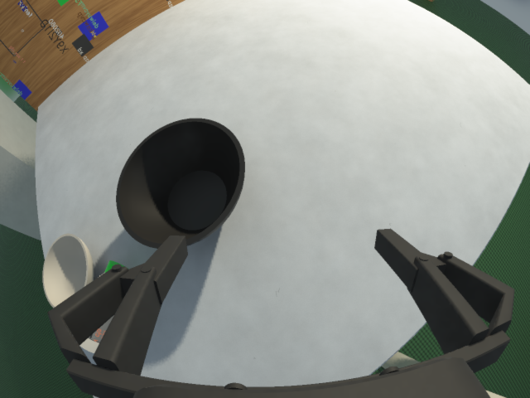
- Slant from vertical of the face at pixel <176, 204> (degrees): 90
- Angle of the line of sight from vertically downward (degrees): 24
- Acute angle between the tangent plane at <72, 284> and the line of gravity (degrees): 90
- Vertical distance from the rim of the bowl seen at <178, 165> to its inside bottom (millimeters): 56
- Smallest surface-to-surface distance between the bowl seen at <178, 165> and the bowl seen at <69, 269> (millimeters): 84
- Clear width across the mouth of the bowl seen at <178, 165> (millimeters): 127
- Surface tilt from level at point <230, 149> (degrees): 68
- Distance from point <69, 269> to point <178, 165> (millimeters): 216
